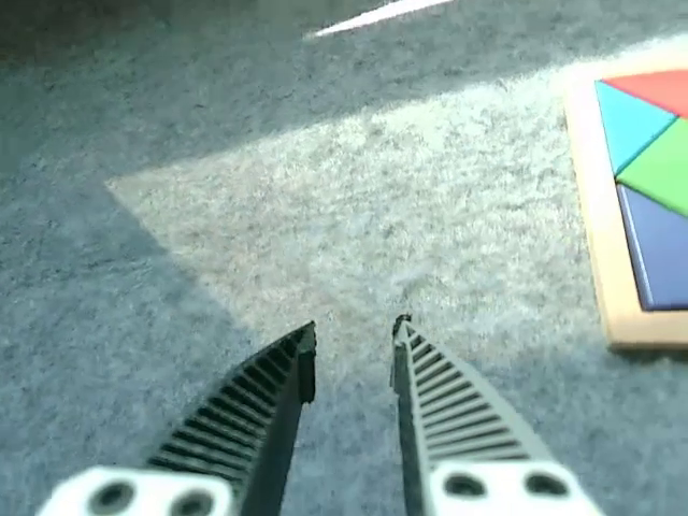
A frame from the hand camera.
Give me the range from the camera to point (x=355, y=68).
24.4cm
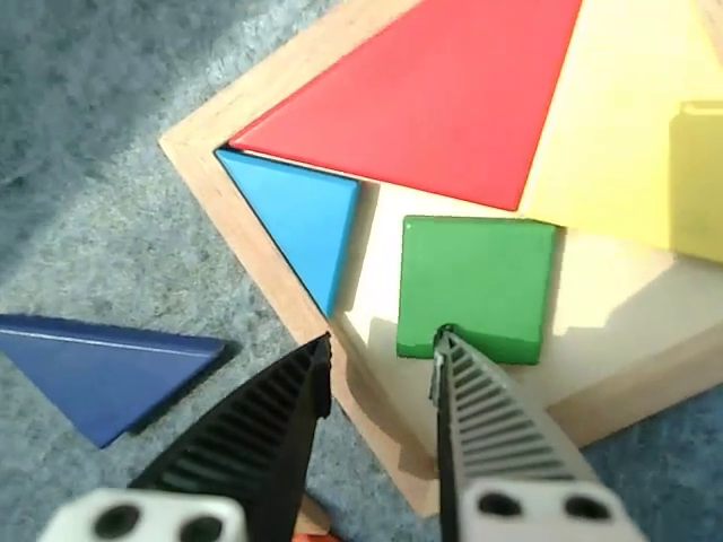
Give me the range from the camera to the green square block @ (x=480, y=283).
12.0cm
